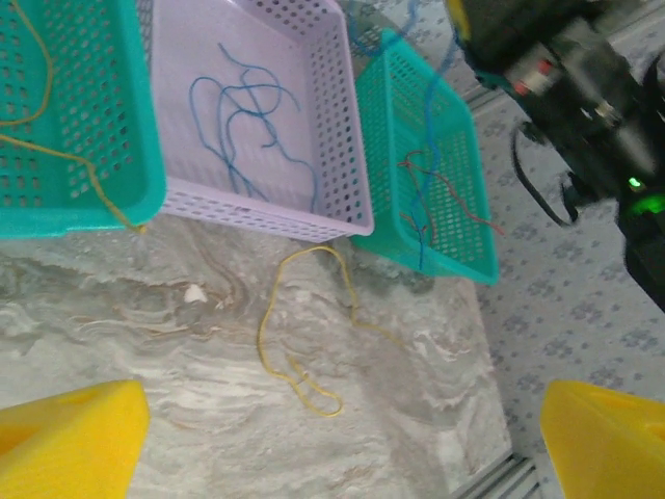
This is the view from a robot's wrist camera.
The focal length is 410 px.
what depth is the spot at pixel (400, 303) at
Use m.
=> 0.605 m.
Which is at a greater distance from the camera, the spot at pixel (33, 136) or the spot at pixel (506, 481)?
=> The spot at pixel (506, 481).
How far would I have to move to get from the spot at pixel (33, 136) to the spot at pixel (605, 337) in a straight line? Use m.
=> 0.844 m.
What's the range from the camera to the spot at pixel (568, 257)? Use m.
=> 0.756 m.
